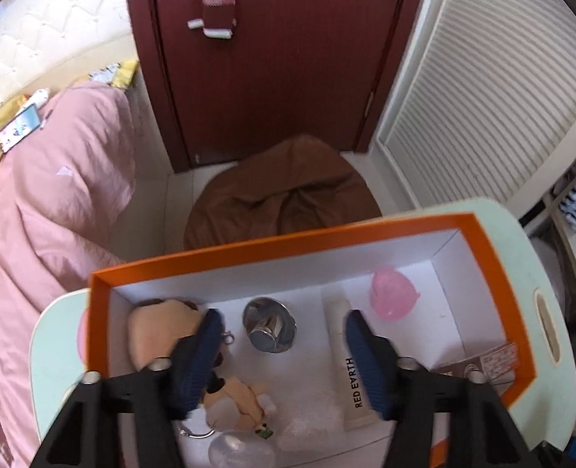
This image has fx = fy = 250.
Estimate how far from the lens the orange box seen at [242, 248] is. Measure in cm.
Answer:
approximately 11.8 cm
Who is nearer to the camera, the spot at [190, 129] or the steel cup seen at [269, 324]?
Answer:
the steel cup seen at [269, 324]
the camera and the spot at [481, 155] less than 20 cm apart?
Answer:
no
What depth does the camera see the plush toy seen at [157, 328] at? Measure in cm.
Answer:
approximately 12.0 cm
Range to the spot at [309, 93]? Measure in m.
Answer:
approximately 0.743 m
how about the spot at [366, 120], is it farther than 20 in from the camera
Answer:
yes
